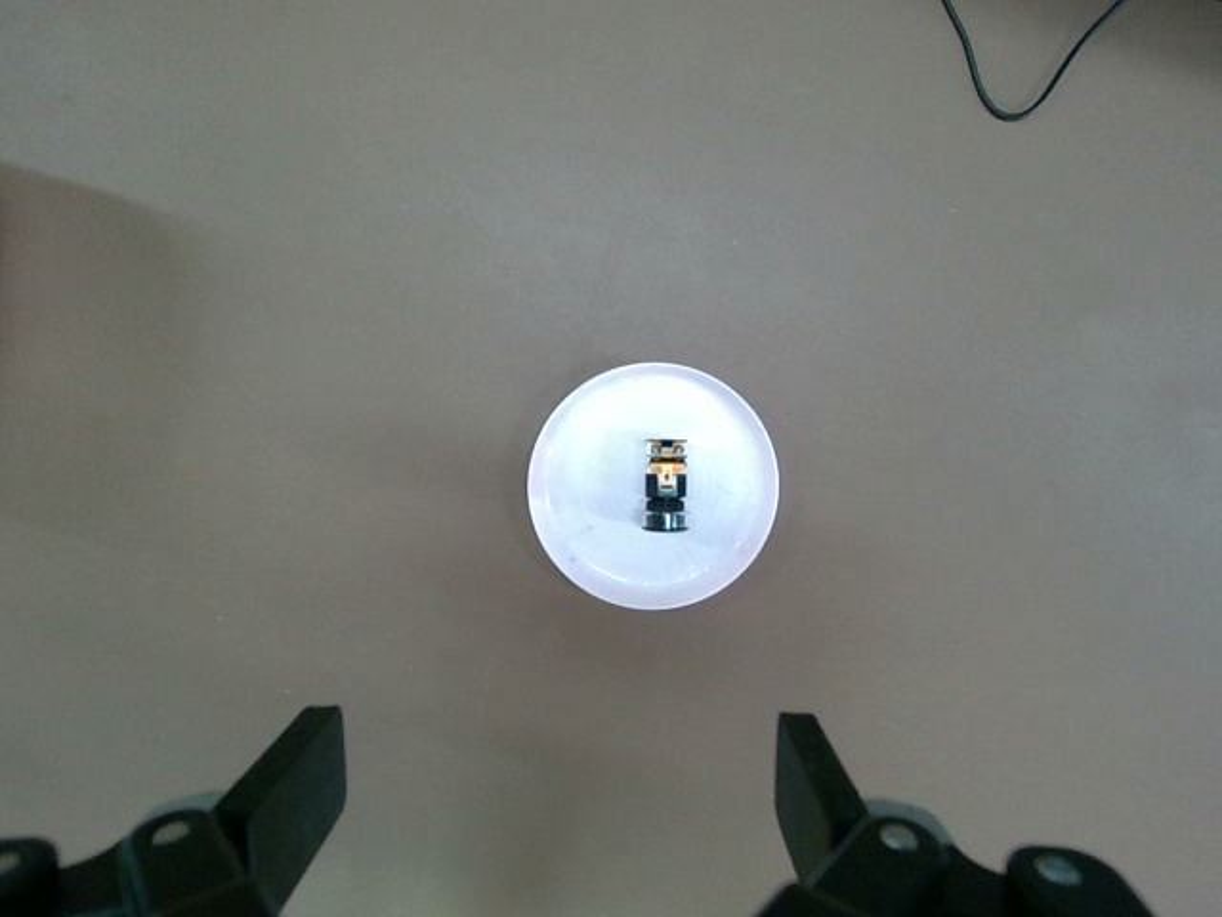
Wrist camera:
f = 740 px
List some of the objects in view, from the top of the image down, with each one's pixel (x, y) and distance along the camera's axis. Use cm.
1. small black orange motor: [667, 470]; 52.4 cm
2. white round plate: [585, 480]; 56.1 cm

